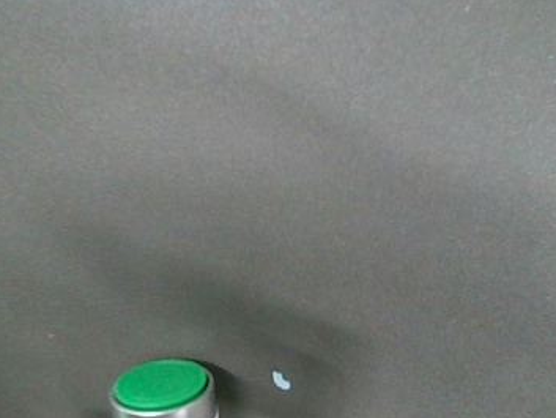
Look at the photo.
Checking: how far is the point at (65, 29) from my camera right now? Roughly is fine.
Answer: Estimated at 15 cm.
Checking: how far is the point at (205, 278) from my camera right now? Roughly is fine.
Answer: Estimated at 16 cm.
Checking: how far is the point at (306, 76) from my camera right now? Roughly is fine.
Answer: Estimated at 15 cm.
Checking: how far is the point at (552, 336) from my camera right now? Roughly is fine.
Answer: Estimated at 17 cm.
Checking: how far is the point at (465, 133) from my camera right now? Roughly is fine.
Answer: Estimated at 15 cm.
